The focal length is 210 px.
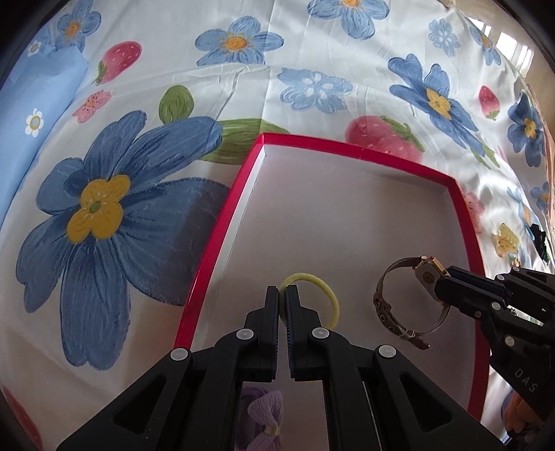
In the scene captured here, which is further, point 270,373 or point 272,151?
point 272,151

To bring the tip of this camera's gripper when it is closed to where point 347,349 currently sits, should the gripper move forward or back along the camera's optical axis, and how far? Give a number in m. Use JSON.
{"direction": "back", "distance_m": 0.061}

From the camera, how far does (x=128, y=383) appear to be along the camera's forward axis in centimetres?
8.9

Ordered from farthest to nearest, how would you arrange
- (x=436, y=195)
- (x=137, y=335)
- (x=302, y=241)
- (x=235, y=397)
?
(x=436, y=195)
(x=302, y=241)
(x=137, y=335)
(x=235, y=397)

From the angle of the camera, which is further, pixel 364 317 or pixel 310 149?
pixel 310 149

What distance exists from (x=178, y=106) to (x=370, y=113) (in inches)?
10.18

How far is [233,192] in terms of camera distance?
0.493ft

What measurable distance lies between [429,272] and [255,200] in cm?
14.5

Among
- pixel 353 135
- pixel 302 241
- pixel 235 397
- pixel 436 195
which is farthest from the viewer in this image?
pixel 353 135

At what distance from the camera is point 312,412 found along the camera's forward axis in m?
0.099

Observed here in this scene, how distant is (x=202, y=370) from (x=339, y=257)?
0.121 metres

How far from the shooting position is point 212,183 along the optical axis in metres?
0.167

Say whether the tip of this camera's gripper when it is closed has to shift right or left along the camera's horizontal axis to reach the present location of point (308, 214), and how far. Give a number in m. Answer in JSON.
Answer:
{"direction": "right", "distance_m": 0.023}

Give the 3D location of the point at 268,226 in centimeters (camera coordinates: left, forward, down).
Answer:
(0.9, 16.5, -0.9)

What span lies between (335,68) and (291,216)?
30.3cm

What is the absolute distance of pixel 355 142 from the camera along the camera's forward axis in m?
0.225

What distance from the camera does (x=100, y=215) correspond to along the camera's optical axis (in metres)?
0.143

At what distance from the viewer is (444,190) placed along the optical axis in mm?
183

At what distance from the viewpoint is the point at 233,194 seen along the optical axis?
0.151 metres

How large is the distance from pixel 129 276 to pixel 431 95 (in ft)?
1.922

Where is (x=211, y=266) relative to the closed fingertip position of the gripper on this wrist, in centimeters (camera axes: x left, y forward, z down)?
(4.3, -0.1, -1.6)

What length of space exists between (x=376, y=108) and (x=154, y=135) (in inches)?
11.67

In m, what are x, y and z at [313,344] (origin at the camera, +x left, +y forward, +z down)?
(-0.012, 0.076, 0.041)

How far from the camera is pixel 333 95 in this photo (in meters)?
0.255

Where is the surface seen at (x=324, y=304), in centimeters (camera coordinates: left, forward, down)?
(-2.9, 13.6, 4.5)

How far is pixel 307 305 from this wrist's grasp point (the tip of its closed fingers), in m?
0.021
